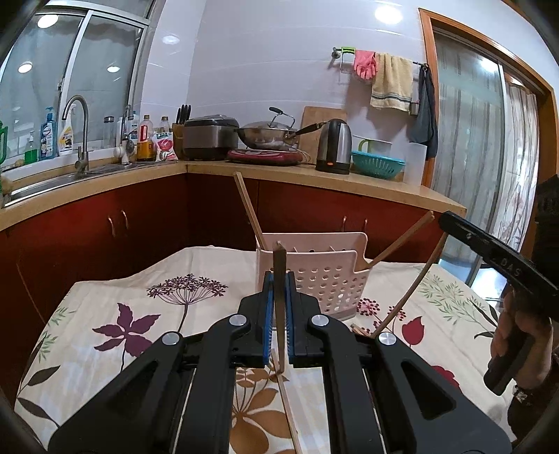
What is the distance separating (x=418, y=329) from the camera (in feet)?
1.02

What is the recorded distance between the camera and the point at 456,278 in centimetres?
47.3

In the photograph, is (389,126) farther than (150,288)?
Yes

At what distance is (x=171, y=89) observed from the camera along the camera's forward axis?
1188 mm

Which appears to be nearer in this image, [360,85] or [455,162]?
[360,85]

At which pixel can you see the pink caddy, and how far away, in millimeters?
(325,276), 298 millimeters

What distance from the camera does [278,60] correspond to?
1.09 m

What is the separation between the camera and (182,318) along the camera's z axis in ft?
1.02

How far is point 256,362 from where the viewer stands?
0.07m

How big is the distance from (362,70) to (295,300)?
48.53 inches

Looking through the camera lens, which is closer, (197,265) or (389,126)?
(197,265)

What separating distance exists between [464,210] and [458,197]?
95.2cm

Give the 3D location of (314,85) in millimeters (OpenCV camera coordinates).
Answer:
(204, -841, 1084)

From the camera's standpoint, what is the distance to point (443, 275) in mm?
491

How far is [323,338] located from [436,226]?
2.520 feet

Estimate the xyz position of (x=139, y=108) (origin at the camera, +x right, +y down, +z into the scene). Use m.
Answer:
(-0.904, -0.752, 1.010)

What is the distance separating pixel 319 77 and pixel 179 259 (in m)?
1.23

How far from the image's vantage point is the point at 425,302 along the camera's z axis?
0.39m
